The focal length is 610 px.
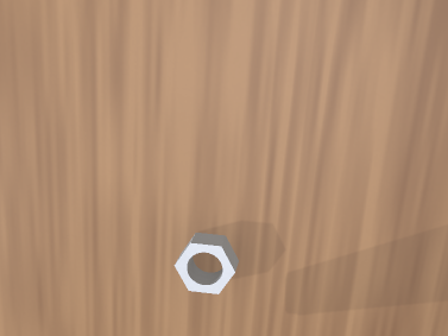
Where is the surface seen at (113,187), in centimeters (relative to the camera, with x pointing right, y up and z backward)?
(-2.7, -0.5, -15.1)

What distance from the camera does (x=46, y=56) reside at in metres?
0.14

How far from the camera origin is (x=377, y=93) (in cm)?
13.4

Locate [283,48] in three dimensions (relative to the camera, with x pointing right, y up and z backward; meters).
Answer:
(0.013, 0.026, -0.135)

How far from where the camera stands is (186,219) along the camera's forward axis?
0.15 metres

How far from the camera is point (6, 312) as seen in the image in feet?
0.55

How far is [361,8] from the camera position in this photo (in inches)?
5.10

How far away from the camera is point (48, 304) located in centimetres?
16.4

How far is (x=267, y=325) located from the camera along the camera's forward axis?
155mm

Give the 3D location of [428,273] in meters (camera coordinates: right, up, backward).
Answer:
(0.050, -0.026, -0.144)

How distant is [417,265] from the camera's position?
14.4 centimetres

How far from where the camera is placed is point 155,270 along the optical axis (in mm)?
156
